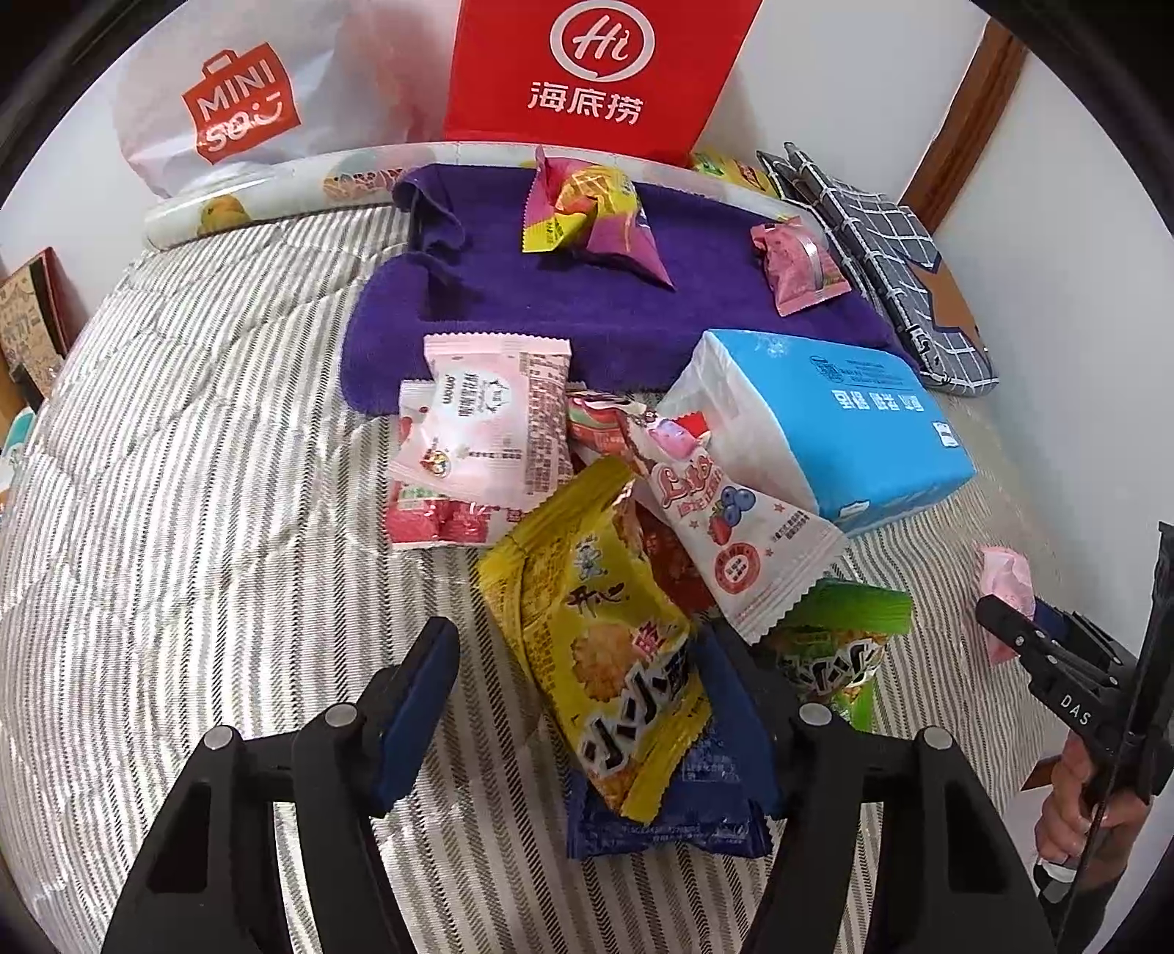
From the viewpoint of this photo, the green packet located at <829, 643> is 120 mm away.
The yellow cracker packet located at <572, 594> is approximately 41 mm in width.
The actual distance between the green packet located at <829, 643> and the yellow cracker packet located at <572, 594> is close to 84 mm.
The camera sees the dark blue packet located at <706, 809> at a depth of 104 mm.
Along the camera's viewing axis, the purple towel is 201 mm out.
